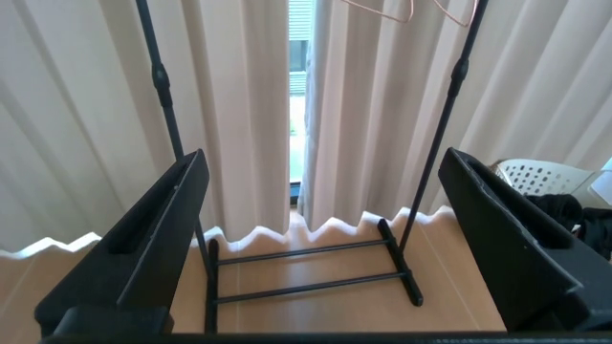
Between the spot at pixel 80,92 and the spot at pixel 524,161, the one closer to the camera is the spot at pixel 80,92.
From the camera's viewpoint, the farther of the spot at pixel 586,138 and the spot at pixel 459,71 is the spot at pixel 586,138.
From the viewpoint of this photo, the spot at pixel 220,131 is 100 cm away.
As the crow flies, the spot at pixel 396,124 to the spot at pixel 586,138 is 86 cm.
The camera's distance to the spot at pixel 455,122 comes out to 115 cm.
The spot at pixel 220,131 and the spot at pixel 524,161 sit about 126 cm from each other.
